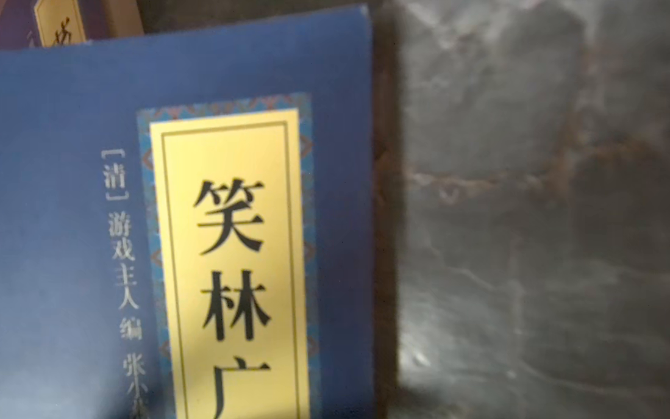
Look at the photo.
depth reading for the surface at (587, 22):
7.5 cm
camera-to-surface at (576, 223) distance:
7.7 cm
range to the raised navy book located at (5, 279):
7.4 cm
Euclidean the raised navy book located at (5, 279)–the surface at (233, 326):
5.1 cm
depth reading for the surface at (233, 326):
8.1 cm
